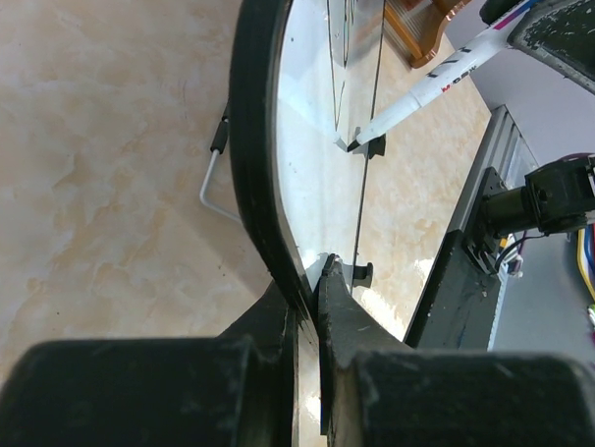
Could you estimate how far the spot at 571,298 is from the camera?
Its depth is about 74.0cm.
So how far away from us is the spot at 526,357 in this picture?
It's roughly 3.3cm from the lens.
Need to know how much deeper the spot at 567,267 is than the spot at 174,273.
I'd say 50.6cm.
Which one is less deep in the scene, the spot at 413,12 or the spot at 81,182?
The spot at 81,182 is nearer the lens.
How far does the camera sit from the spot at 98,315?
I'd say 22.5cm.
